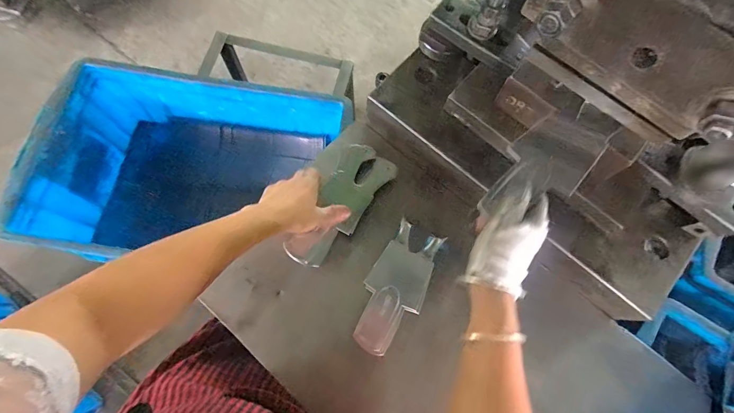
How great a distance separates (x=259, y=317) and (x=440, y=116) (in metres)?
0.365

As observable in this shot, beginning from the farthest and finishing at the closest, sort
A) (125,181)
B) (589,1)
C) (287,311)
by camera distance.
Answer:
(125,181) → (287,311) → (589,1)

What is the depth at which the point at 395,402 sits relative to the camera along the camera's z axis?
444 mm

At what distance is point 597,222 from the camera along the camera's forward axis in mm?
442

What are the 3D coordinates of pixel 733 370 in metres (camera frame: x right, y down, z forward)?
(0.466, 0.209, 0.454)

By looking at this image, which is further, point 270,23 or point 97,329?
point 270,23

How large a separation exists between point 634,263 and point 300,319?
422mm

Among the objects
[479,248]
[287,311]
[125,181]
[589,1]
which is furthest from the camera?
[125,181]

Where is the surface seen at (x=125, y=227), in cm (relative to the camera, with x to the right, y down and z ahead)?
(-44.3, 3.8, 65.6)

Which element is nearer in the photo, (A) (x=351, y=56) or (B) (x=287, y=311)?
(B) (x=287, y=311)

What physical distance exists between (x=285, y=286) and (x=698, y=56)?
1.516 feet

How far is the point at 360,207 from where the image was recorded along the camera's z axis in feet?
1.650

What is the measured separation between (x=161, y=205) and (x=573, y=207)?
67.6cm

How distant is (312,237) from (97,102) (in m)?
0.456

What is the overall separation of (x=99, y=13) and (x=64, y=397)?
178.3cm

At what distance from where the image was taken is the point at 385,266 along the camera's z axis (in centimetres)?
47.1

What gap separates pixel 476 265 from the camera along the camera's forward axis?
1.089 feet

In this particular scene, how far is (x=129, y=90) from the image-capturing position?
635 mm

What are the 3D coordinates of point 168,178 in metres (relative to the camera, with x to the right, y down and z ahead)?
(-0.378, -0.054, 0.678)

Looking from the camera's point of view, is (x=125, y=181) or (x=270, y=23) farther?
(x=270, y=23)

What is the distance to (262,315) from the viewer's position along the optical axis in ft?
1.555

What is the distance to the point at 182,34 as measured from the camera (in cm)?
149.8

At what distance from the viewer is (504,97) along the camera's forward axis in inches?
17.21
